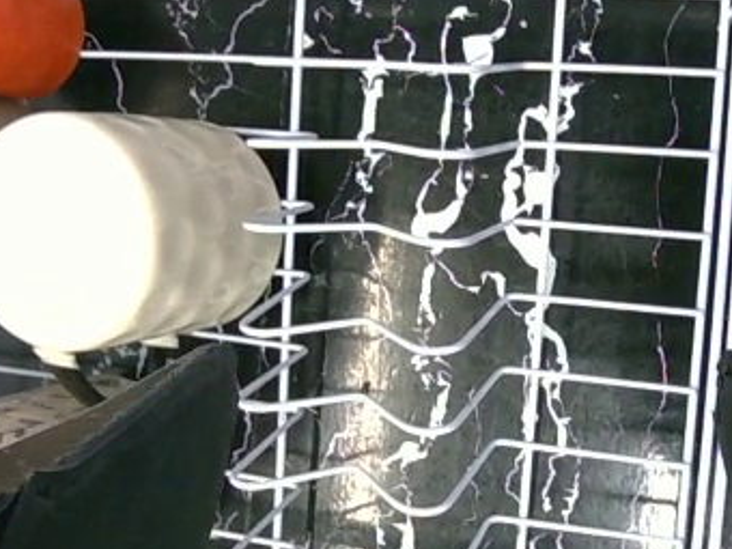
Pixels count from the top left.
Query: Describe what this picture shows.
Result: A cream mug with a dimpled surface lies on its side by a white wire rack over a black surface with white marbled veins, with a rounded orange-red object in the top left corner and dark gripper fingers at the lower edges.
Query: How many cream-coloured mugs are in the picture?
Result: There is one cream-coloured mug.
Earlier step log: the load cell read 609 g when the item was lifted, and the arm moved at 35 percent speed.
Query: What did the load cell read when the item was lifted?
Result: The load cell read 609 g.
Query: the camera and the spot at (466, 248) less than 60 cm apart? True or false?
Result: true
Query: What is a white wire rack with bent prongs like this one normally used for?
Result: It is normally used to hold dishes while they are washed or dried.
